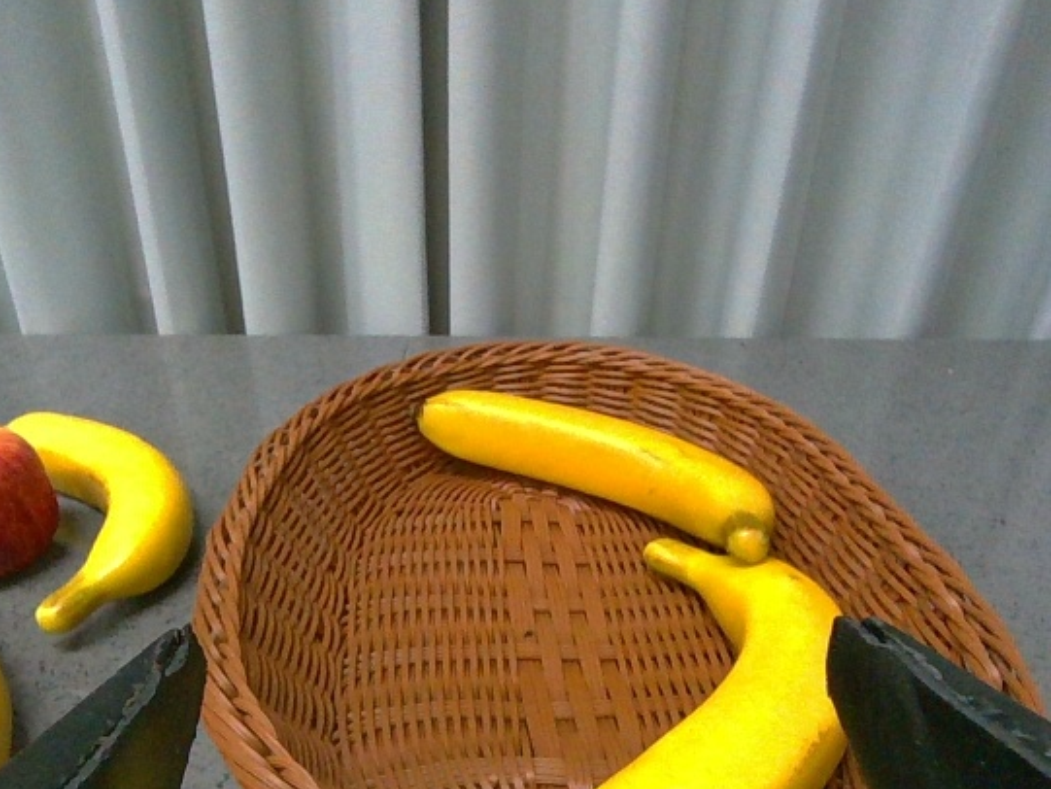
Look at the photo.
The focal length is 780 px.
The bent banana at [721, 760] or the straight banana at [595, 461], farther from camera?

The straight banana.

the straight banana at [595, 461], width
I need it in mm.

40 mm.

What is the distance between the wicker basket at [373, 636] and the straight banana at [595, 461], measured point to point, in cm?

13.9 cm.

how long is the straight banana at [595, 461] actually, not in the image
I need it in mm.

175 mm.

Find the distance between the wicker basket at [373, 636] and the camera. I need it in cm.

31.0 cm.

